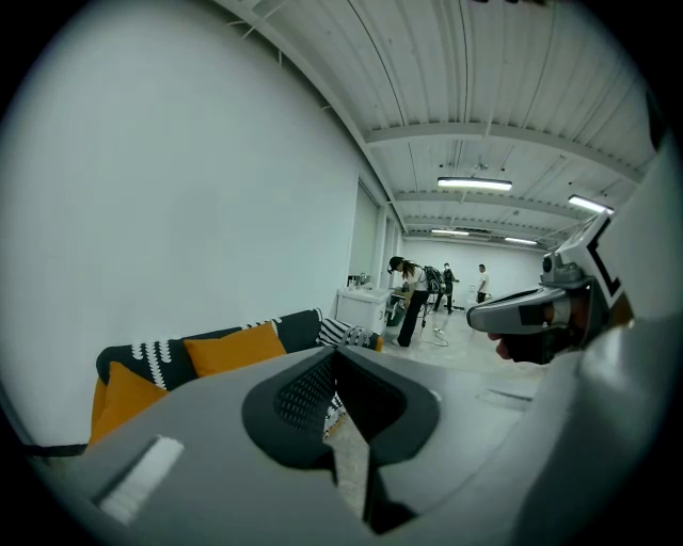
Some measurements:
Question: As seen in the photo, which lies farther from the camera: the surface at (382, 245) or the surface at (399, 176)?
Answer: the surface at (382, 245)

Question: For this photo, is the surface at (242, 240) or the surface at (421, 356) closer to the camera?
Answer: the surface at (242, 240)

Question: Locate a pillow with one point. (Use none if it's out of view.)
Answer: (233, 349)

